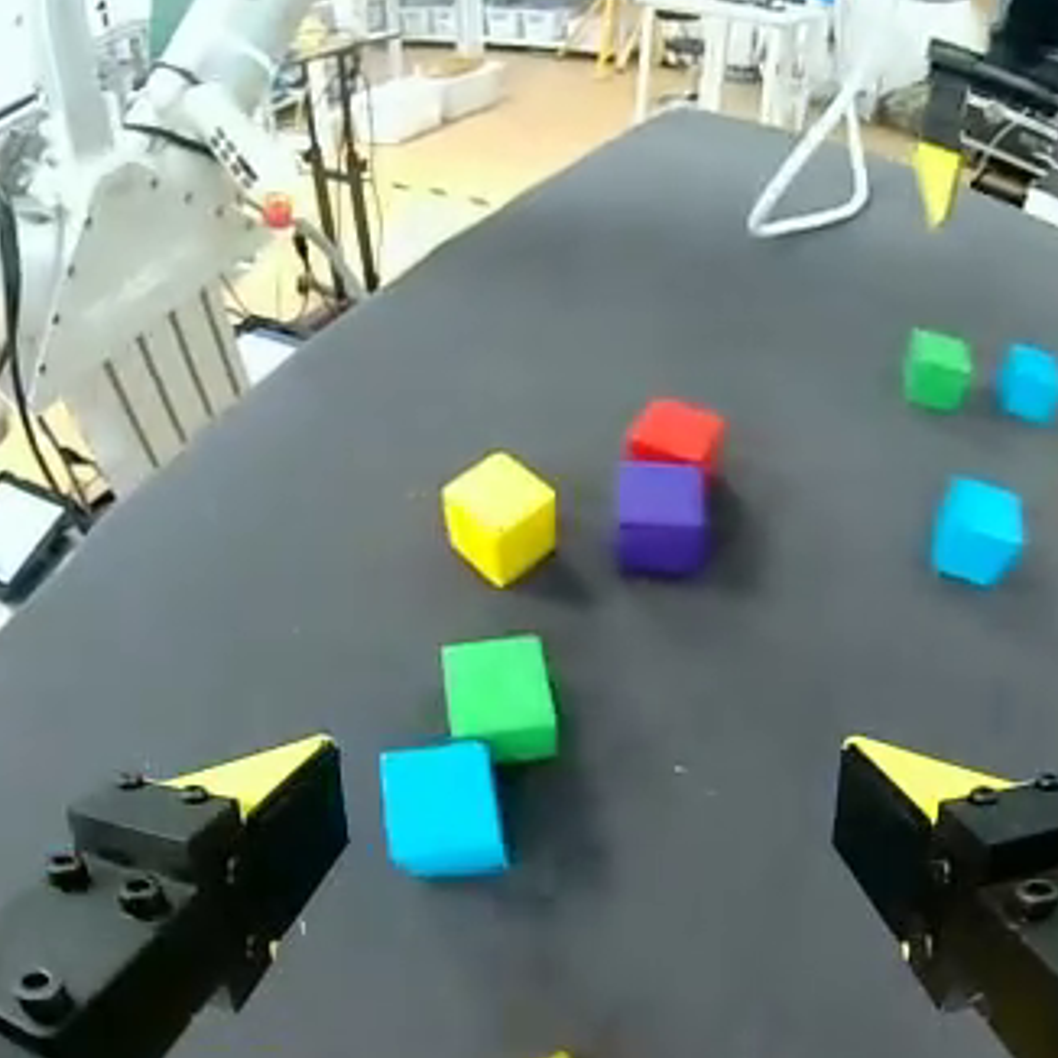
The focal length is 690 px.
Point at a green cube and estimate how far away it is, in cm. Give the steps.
Location: (501, 696)
Opposite edges: (445, 706), (554, 695)
Size in the image = √((554 - 445)² + (706 - 695)²) = 110 px
Actual size ≈ 3.2 cm
Distance from the camera = focal length · actual size / size in the image = 690 · 3.2 / 110 = 20.1 cm
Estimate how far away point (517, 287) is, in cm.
39.5
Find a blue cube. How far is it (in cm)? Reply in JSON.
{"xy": [446, 806], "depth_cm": 16.7}
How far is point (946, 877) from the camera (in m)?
0.065
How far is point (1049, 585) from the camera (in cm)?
26.7
